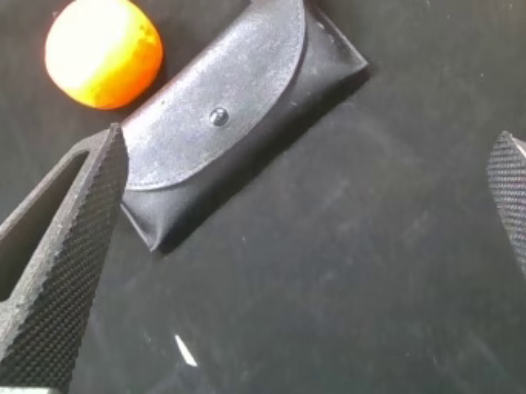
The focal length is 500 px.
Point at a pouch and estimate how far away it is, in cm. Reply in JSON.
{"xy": [236, 120], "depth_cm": 27.0}
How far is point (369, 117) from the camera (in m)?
0.268
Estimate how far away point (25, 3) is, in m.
0.448
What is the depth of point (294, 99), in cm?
27.0
